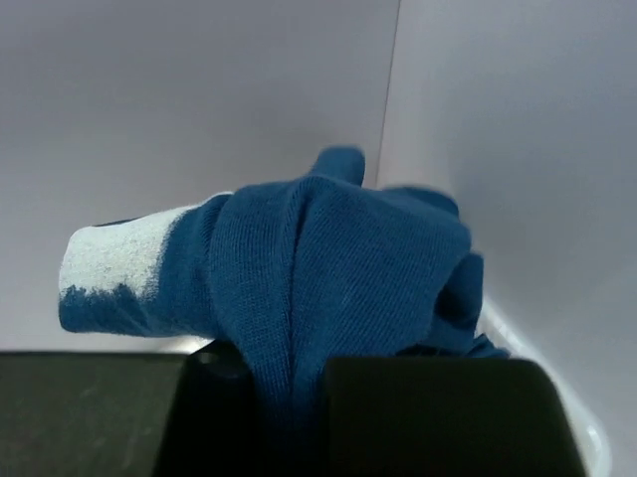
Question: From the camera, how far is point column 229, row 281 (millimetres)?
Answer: 79 mm

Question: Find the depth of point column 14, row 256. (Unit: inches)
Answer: 11.2 in

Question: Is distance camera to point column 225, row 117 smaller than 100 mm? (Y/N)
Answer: N

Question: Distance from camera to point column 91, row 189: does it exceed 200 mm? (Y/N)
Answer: Y

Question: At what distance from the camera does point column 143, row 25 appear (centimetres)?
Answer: 22.3 cm

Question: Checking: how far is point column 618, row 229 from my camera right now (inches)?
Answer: 9.6 in

